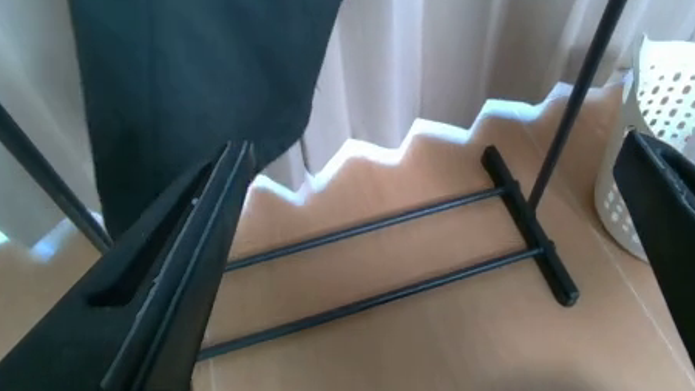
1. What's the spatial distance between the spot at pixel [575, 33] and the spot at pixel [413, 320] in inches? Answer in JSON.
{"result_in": 28.7}
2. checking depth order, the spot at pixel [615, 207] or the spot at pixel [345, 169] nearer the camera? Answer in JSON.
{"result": "spot at pixel [615, 207]"}
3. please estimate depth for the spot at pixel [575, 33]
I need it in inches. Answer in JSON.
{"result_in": 43.0}
